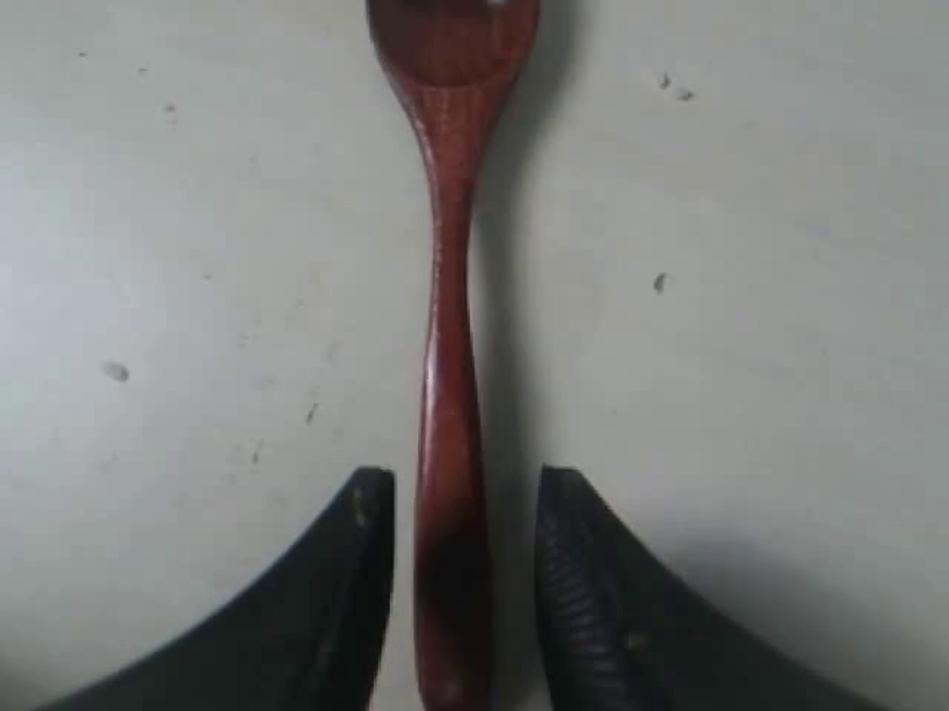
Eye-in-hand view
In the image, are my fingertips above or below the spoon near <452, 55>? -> Below.
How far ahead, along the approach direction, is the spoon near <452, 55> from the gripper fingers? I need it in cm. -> 7.4 cm.
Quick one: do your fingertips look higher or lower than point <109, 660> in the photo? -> Higher.
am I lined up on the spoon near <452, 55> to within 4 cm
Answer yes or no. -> No.
